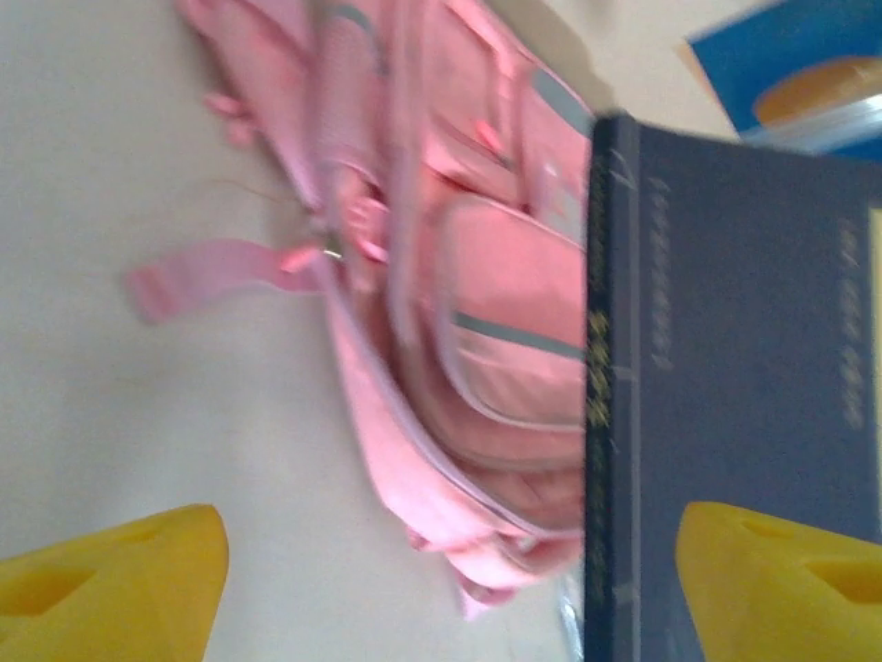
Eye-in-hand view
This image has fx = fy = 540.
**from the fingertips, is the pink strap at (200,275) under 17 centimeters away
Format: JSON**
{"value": false}

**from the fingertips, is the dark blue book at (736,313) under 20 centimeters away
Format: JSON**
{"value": true}

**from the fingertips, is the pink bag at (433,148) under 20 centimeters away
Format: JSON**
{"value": false}

